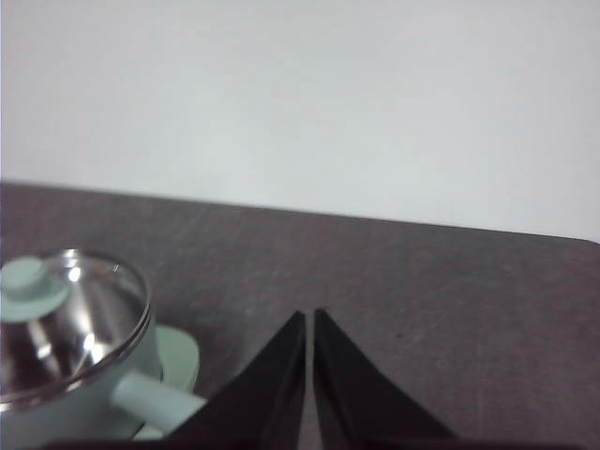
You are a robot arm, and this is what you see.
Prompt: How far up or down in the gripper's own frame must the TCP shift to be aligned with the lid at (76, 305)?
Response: down by 11.5 centimetres

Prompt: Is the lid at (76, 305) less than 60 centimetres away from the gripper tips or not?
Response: yes

